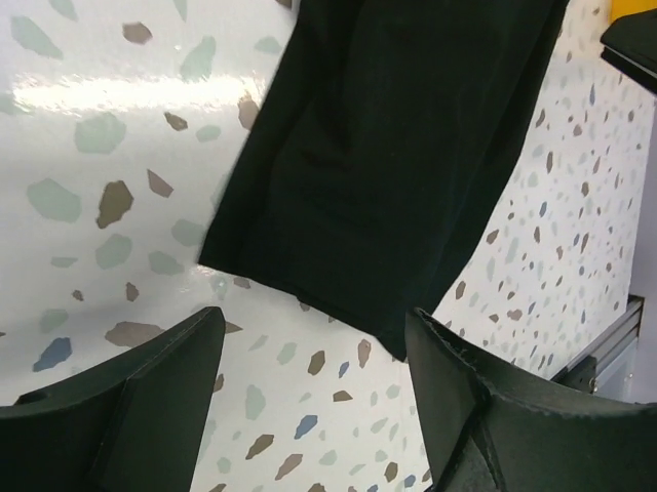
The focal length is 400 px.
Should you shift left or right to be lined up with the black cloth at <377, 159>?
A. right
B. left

A.

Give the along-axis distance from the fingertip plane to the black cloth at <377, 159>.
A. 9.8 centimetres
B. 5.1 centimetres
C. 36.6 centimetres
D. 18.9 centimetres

A.

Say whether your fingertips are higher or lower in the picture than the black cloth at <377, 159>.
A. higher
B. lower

B.

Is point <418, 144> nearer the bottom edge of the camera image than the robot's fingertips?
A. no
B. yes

A.

